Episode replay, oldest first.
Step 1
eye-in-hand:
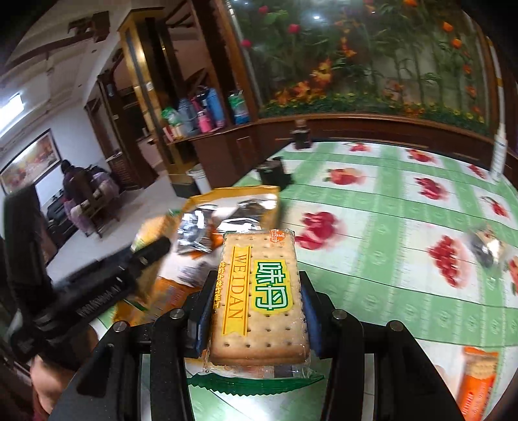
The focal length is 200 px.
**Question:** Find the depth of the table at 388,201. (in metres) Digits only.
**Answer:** 0.299

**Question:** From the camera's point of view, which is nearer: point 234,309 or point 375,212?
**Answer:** point 234,309

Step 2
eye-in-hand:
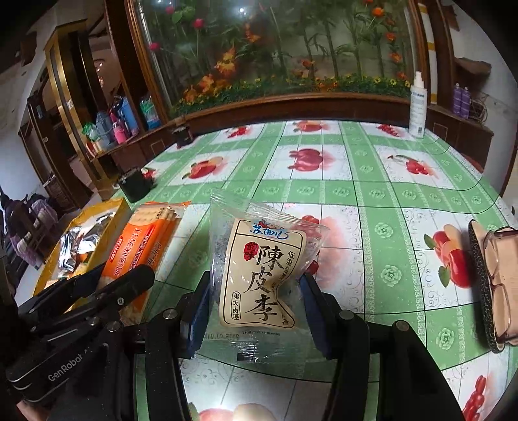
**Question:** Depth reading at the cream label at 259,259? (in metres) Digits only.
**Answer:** 0.095

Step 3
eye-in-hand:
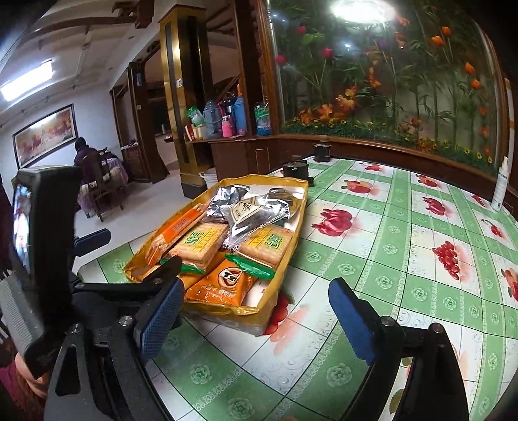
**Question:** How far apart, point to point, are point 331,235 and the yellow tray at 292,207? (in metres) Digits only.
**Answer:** 0.076

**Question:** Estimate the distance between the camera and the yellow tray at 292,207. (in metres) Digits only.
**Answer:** 0.311

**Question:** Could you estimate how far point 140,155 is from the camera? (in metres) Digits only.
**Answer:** 3.191

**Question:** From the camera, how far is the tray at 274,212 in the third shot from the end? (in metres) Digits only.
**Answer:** 0.289

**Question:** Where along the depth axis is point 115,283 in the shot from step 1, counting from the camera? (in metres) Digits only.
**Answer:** 0.100

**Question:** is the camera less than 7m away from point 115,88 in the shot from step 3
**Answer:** yes

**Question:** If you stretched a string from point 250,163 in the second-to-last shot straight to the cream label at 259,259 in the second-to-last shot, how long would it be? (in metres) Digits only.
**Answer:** 0.292

